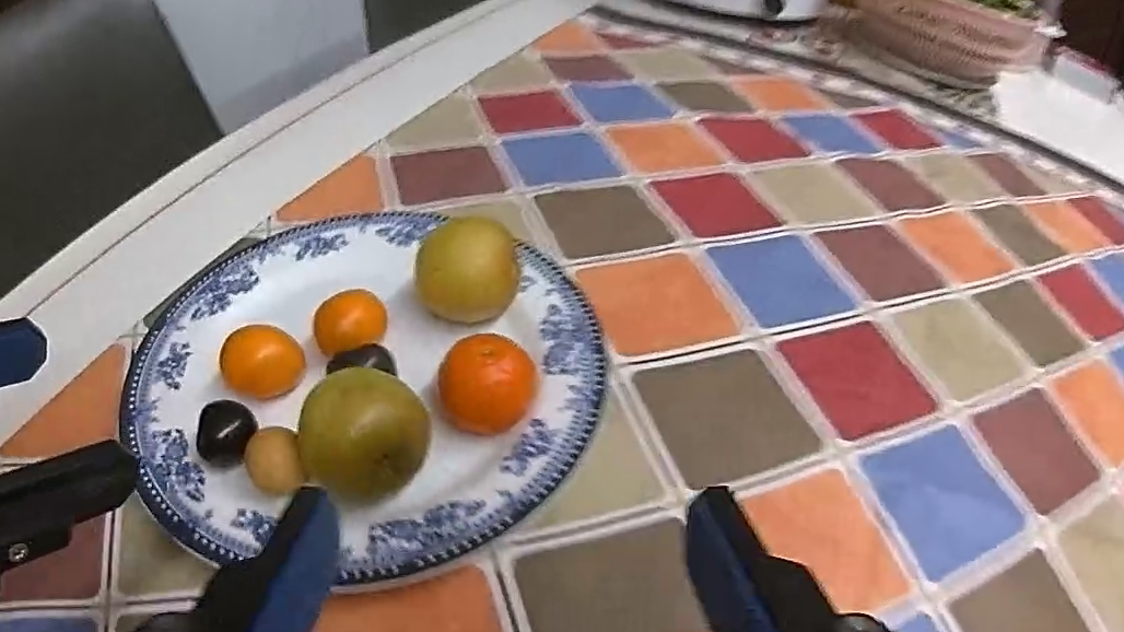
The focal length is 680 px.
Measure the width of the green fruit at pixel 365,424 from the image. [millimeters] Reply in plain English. From the image, the width of the green fruit at pixel 365,424 is estimated at 47 millimeters.
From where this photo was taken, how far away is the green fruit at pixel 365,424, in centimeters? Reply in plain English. The estimated depth of the green fruit at pixel 365,424 from the camera is 22.4 centimeters.
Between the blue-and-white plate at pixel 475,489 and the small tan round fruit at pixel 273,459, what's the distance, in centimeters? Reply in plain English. The distance of the blue-and-white plate at pixel 475,489 from the small tan round fruit at pixel 273,459 is about 7.6 centimeters.
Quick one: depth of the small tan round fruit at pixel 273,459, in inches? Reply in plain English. From the viewpoint of this photo, the small tan round fruit at pixel 273,459 is 9.3 inches away.
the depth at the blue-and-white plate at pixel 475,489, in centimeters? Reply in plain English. Measured from the camera, the blue-and-white plate at pixel 475,489 is 24.5 centimeters away.
